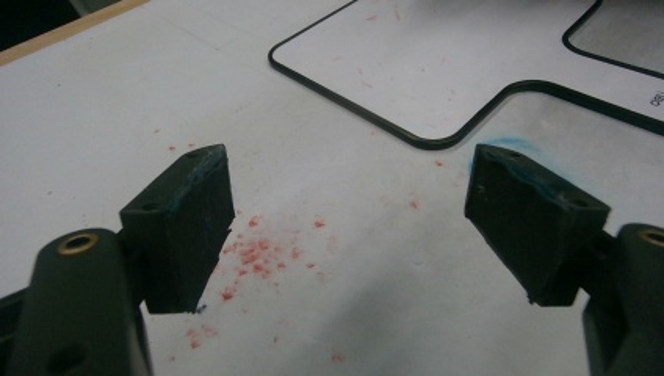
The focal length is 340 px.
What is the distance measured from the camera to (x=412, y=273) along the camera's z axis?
0.141 m

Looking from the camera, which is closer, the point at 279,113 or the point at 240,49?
the point at 279,113

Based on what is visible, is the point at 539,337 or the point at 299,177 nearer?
the point at 539,337

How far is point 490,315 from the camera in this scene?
12.7cm

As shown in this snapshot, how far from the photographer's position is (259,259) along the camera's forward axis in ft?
0.504

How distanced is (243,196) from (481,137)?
0.427 feet

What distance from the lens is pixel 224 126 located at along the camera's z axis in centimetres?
21.5

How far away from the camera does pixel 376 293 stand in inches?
5.41

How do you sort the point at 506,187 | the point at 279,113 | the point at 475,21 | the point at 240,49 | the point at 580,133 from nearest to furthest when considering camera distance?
the point at 506,187, the point at 580,133, the point at 279,113, the point at 475,21, the point at 240,49

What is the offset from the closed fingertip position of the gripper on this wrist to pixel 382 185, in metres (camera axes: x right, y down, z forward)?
(0.021, 0.003, 0.063)

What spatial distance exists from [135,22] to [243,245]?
11.69 inches

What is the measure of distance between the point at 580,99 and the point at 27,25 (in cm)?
173.4

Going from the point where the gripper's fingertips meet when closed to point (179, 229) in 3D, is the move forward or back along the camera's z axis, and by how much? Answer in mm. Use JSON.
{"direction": "back", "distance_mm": 31}

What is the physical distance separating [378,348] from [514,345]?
48 millimetres

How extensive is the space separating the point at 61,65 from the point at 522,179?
0.369 m

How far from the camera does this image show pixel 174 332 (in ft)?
0.451

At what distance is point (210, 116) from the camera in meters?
0.223

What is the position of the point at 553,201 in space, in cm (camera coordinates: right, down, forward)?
(5.0, 0.3, 7.6)

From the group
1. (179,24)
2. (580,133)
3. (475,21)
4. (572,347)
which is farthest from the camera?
(179,24)

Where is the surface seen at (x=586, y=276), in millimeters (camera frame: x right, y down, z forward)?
(57, 20, 75)

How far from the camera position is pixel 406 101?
0.202m

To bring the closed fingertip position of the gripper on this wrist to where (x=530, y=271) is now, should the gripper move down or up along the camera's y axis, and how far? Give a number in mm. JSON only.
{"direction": "down", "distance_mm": 25}

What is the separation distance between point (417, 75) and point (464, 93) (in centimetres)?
3.2

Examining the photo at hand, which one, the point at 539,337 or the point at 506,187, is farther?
the point at 539,337

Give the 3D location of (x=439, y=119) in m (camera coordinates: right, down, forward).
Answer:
(0.059, -0.038, 0.189)

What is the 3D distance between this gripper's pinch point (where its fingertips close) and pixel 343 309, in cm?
6.0

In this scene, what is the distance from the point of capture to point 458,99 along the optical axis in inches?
7.75
